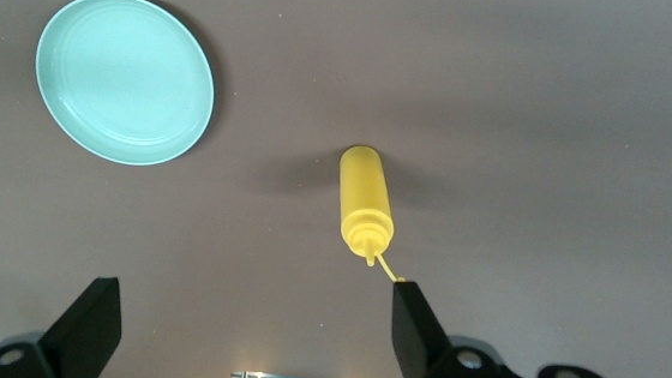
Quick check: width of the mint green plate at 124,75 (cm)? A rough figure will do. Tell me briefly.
I'd put it at 20 centimeters.
